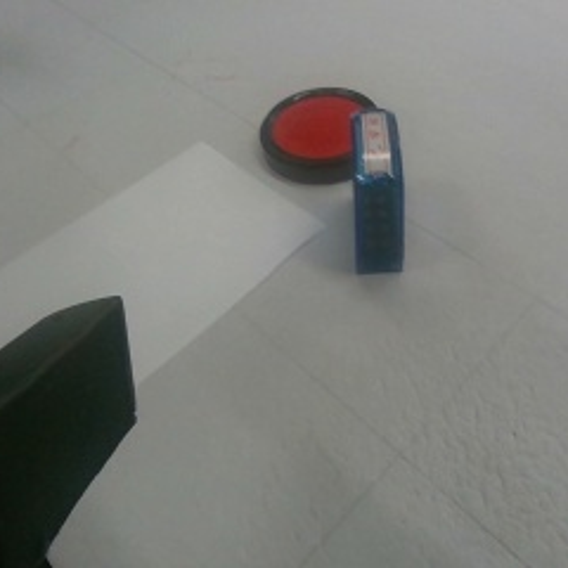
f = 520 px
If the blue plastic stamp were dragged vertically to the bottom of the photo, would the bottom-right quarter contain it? yes
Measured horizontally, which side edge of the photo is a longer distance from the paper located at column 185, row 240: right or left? right
